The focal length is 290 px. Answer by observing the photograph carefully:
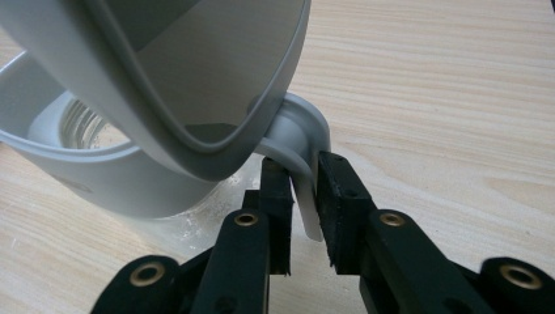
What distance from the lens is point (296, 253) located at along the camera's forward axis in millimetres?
153

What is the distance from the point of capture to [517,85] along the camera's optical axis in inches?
8.05

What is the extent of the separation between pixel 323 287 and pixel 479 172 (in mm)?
116

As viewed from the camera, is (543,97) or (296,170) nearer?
(296,170)

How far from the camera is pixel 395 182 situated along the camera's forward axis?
17.1 centimetres

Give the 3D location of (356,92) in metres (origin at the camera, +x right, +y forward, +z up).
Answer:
(0.061, 0.218, 0.050)

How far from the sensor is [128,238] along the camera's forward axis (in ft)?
0.555

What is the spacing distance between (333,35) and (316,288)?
217 mm

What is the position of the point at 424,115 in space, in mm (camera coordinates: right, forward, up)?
(103, 198, 29)

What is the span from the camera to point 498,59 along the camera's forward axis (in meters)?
0.222

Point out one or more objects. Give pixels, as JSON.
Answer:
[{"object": "lid", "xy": [196, 79]}]

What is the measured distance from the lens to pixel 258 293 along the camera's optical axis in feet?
0.161

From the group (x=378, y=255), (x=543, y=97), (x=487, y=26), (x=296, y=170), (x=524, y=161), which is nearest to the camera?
(x=378, y=255)

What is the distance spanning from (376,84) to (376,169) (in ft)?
0.259

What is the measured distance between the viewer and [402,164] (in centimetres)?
17.8

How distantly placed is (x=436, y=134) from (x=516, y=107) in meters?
0.061

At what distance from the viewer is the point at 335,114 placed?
0.679ft

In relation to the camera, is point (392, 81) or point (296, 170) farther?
point (392, 81)
